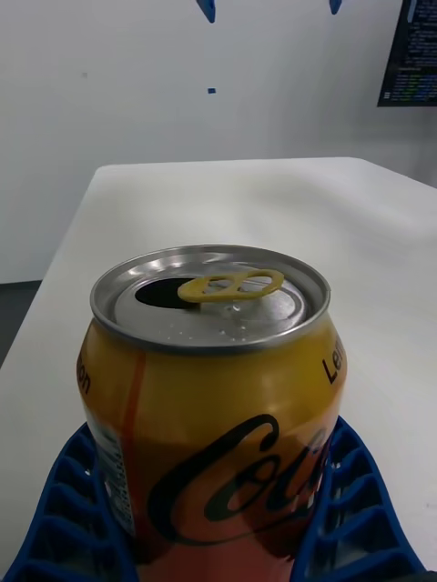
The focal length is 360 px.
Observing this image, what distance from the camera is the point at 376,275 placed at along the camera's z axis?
1.216 ft

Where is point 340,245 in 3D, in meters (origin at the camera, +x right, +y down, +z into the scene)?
(0.155, -0.060, 0.440)

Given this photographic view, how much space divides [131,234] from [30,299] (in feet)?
5.341

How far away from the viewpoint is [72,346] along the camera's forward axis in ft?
0.860

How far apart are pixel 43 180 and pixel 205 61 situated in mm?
891

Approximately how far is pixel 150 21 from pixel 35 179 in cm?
83.0

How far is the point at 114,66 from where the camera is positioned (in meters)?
1.440

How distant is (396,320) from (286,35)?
158.2 centimetres

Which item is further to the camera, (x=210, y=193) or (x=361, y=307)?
(x=210, y=193)

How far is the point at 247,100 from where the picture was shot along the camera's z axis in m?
1.566

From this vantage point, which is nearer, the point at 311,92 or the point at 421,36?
the point at 421,36

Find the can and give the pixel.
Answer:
(209, 400)

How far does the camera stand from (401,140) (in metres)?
1.733

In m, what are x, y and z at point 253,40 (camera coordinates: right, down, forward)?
(0.158, -1.039, 1.446)

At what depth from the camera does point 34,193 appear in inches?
65.68

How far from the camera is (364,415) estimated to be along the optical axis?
21.1cm

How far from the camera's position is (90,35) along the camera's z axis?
1370 mm

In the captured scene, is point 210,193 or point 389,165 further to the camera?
point 389,165
